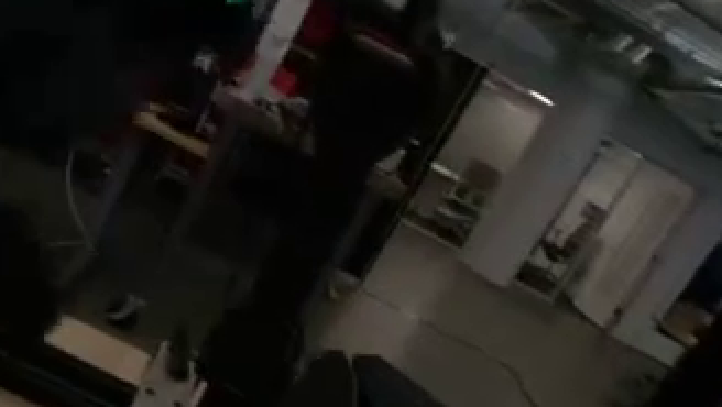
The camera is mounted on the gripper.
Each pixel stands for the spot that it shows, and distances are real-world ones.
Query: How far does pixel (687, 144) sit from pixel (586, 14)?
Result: Somewhere around 1.2 m.
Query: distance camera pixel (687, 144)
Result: About 5.2 m.
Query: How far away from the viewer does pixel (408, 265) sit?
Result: Depth: 5.1 m.
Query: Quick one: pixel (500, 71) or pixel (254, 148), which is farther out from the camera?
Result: Pixel (500, 71).
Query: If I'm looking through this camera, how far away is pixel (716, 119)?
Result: The camera is 5.2 m from pixel (716, 119).
